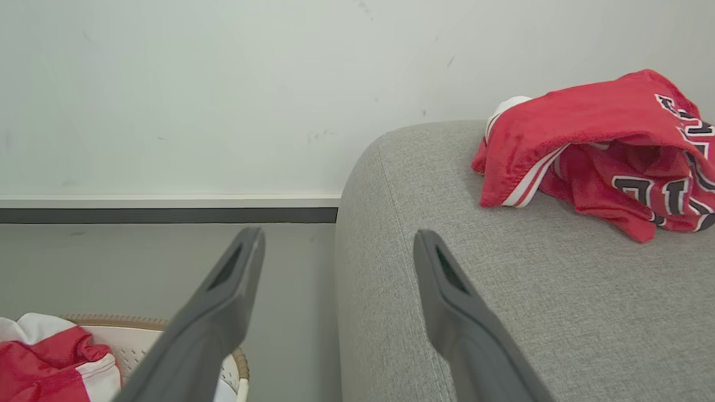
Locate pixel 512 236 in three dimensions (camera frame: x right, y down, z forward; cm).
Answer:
(11.1, 2.6, 27.6)

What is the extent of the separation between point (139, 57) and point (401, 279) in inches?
22.87

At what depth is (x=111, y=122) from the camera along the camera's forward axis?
0.66m

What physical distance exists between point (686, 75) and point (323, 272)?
77.6cm

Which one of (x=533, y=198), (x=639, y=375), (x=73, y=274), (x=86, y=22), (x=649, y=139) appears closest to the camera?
(x=639, y=375)

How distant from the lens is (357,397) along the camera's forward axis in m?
0.28

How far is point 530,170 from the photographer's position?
0.27 meters

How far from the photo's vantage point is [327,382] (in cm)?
53.7

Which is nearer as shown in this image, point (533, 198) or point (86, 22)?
point (533, 198)

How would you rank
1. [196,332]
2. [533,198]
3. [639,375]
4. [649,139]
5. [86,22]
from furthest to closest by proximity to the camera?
[86,22] > [533,198] > [649,139] > [639,375] > [196,332]

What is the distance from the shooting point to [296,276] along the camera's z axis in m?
0.70

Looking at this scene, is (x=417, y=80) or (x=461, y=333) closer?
(x=461, y=333)

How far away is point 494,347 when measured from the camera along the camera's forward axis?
0.233ft

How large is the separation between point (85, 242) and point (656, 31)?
1132mm

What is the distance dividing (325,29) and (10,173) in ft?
2.18

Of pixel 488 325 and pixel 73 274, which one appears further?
pixel 73 274

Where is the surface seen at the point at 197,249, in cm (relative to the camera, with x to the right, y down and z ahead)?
(-32.3, 9.7, 74.0)

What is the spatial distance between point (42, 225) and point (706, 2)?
1.32m

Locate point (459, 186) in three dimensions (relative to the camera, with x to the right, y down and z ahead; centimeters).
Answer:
(8.8, -1.3, 33.4)

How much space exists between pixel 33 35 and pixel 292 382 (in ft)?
2.21

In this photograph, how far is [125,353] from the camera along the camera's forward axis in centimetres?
43.9

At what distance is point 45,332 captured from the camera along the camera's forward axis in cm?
39.1

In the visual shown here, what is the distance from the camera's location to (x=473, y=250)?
273 mm
